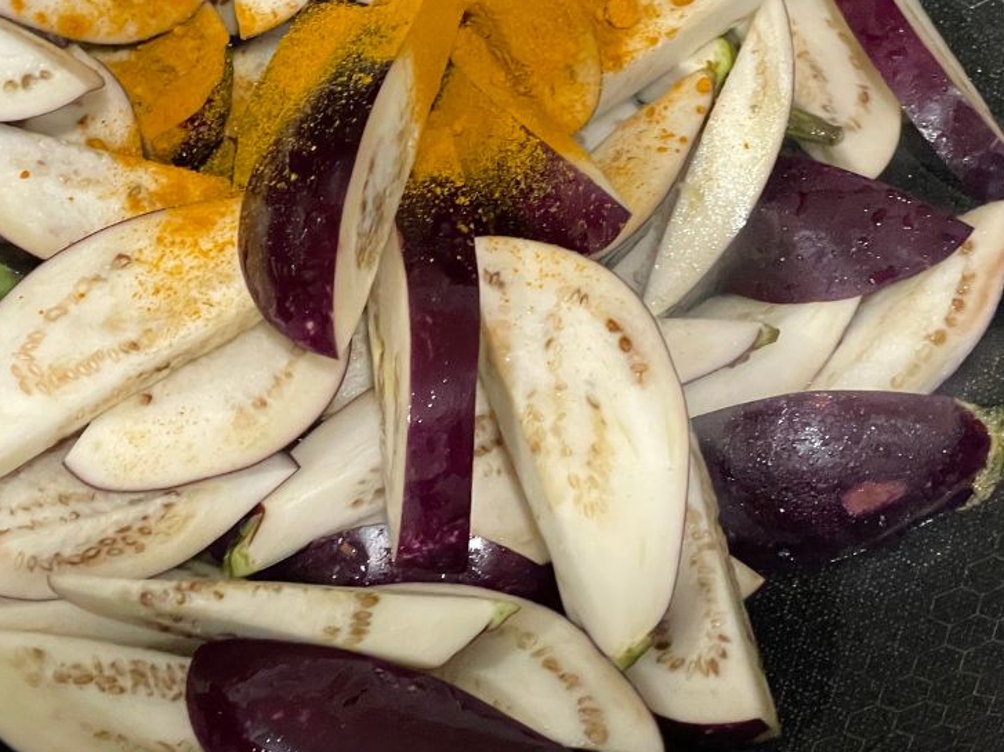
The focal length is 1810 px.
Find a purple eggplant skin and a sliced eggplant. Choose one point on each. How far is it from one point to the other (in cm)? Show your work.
Purple eggplant skin: pixel (851, 467), depth ≈ 34.5 cm
Sliced eggplant: pixel (293, 614), depth ≈ 32.6 cm
Difference in the image plane ≈ 10.9 cm
Depth difference = 34.5 - 32.6 = 1.9 cm
Distance = √(difference in the image plane² + depth difference²) = √(10.9² + 1.9²) = 11.1 cm
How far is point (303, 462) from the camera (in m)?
0.351
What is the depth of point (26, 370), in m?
0.340
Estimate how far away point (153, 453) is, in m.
0.342
